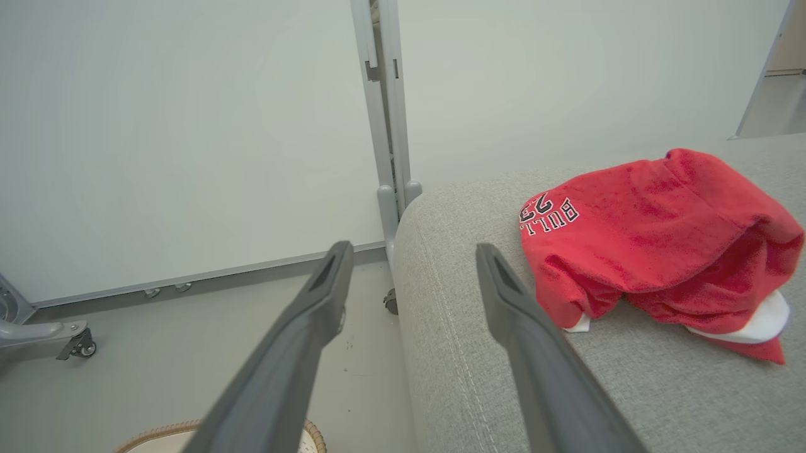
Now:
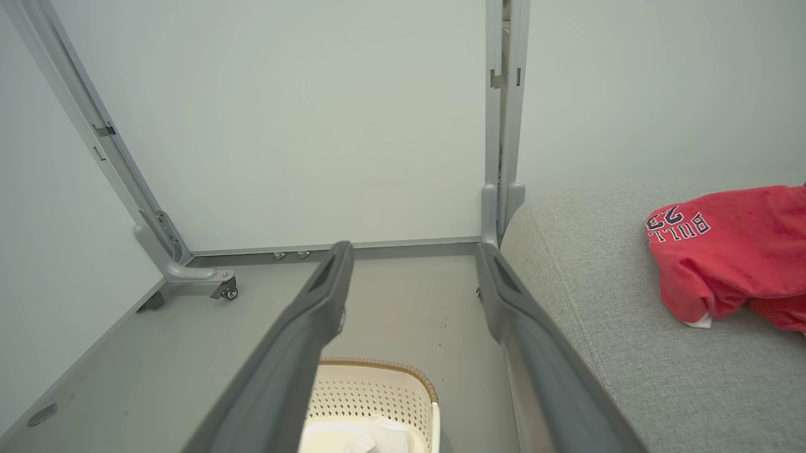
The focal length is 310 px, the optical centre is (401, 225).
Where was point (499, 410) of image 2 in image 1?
[410, 433]
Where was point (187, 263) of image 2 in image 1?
[27, 319]
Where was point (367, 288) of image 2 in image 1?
[261, 316]
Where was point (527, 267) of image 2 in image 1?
[410, 276]
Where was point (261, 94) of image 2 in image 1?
[88, 97]
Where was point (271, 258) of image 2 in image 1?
[141, 297]
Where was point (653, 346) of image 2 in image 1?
hidden
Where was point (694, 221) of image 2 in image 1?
[563, 208]
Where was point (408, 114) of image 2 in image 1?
[281, 114]
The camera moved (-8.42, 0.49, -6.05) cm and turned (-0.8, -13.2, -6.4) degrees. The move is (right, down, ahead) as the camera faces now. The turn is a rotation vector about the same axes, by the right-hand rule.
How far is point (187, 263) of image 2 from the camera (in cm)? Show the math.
Same point in image 1: (27, 319)
Lens distortion: too large to triangulate
Estimated depth ≈ 101.7 cm
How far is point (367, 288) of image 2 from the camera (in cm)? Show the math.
Same point in image 1: (261, 316)
Lens distortion: small
Without the rotation = (261, 316) rotated by (0.8, 13.2, 6.4) degrees = (332, 294)
Disparity in x = 332 - 367 = -35 px
Pixels from centre = 332 - 401 = -69 px
Depth = (focal length * move right - pixels from centre * move ahead) / disparity = (310 * (-8.42) - (-69) * (-6.05)) / (-35) = (-2610.2 - 417.45) / (-35) = -3027.65 / (-35) = 86.5 cm
